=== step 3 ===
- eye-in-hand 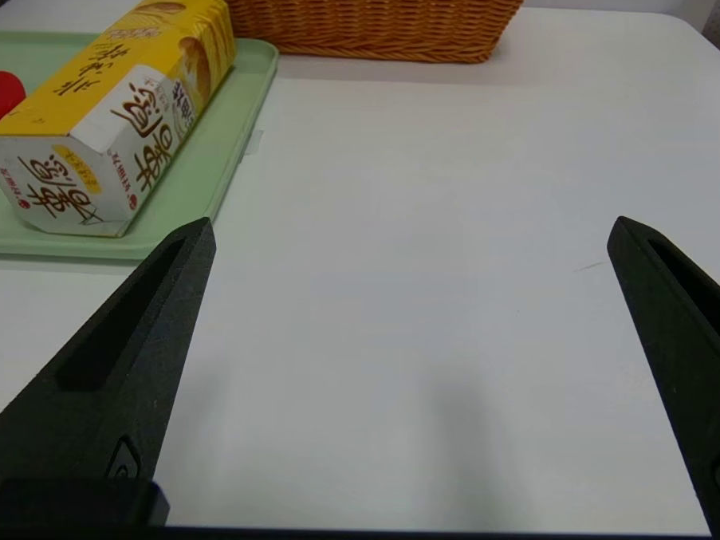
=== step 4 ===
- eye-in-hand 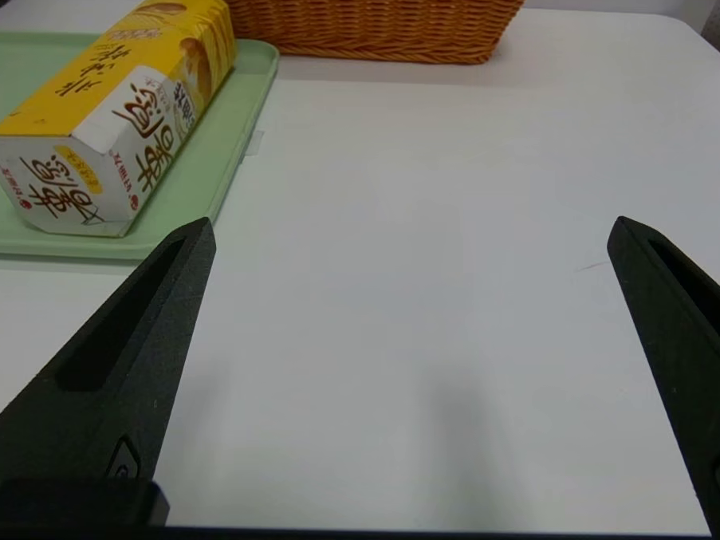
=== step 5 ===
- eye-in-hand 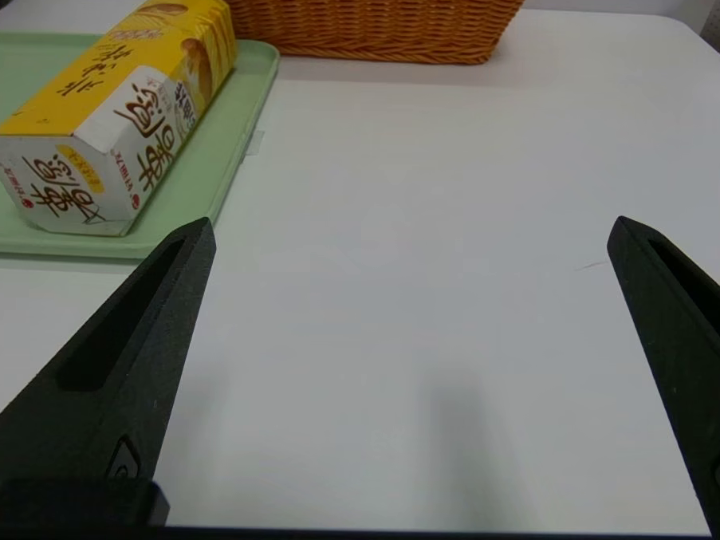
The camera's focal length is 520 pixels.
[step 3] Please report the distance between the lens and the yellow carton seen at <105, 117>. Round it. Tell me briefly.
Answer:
In camera coordinates, the yellow carton seen at <105, 117> has a depth of 0.24 metres.
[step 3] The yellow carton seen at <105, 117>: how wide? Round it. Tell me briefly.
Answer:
The width of the yellow carton seen at <105, 117> is 0.07 metres.
